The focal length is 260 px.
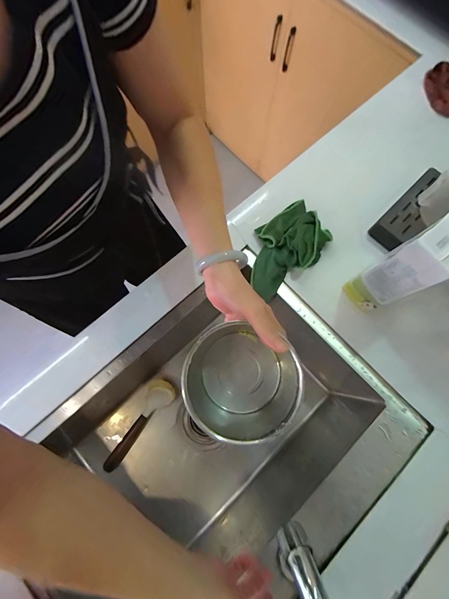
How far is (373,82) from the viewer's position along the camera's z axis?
31.42 inches

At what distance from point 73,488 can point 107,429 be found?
0.417m

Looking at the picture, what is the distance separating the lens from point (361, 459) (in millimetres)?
432

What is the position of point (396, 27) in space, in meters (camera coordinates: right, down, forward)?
(0.453, -0.716, 0.690)

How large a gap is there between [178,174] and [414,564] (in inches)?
25.81

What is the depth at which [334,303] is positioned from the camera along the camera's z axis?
1.589 ft

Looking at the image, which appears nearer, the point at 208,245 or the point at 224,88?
the point at 208,245

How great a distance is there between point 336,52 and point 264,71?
0.345m

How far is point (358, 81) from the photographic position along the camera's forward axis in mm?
832

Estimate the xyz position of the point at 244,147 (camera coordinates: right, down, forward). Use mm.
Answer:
(111, -830, 1431)

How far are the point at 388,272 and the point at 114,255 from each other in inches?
18.88

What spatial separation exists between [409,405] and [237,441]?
341mm

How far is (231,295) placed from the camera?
312 mm

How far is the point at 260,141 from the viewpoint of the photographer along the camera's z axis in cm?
133.9

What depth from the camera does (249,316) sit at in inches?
11.90

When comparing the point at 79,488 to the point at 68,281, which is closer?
the point at 79,488

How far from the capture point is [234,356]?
0.404m

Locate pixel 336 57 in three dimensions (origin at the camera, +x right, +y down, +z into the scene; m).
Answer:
(0.356, -0.767, 0.834)

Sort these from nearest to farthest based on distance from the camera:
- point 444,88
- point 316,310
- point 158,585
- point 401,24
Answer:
point 158,585, point 316,310, point 444,88, point 401,24

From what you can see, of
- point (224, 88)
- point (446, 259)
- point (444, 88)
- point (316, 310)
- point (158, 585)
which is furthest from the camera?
point (224, 88)

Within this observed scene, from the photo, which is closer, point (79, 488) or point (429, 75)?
point (79, 488)

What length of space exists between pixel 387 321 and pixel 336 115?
0.878 m

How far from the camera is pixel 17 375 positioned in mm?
385
